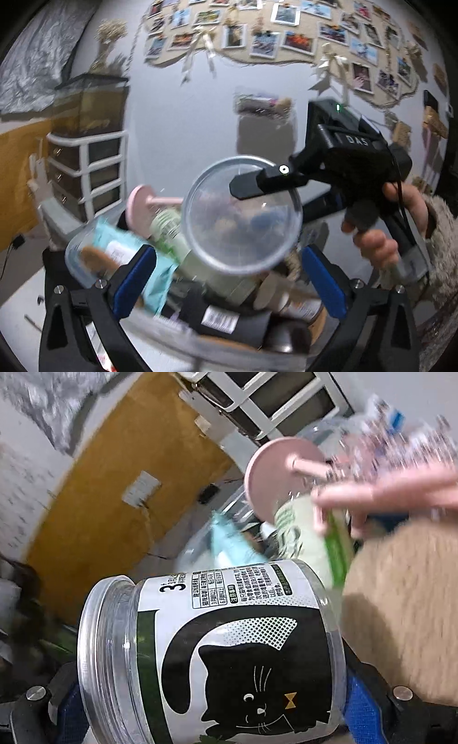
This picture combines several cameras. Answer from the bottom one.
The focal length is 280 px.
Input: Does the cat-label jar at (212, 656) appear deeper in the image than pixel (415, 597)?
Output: No
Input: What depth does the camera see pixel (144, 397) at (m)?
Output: Maybe 0.904 metres.
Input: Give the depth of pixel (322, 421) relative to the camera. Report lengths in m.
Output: I'd estimate 0.579 metres.
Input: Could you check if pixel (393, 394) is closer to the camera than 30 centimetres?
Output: No
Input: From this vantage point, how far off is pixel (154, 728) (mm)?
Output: Its depth is about 79 millimetres.
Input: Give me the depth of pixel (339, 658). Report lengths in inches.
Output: About 3.4 inches.
